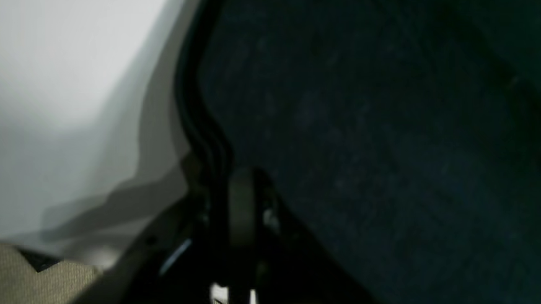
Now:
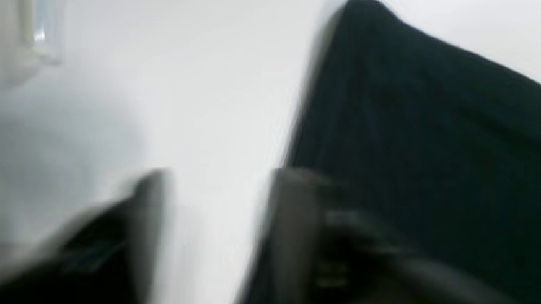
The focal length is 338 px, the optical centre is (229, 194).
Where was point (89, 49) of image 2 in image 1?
out of view
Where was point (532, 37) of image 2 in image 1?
out of view
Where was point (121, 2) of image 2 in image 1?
out of view
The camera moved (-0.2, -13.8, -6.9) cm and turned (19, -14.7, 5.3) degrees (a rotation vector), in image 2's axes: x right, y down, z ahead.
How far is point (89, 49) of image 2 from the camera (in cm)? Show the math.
In image 1: out of view, so can't triangulate
Estimated depth ≈ 18.8 cm
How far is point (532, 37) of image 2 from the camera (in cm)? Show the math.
In image 1: out of view, so can't triangulate
Estimated depth ≈ 21.9 cm
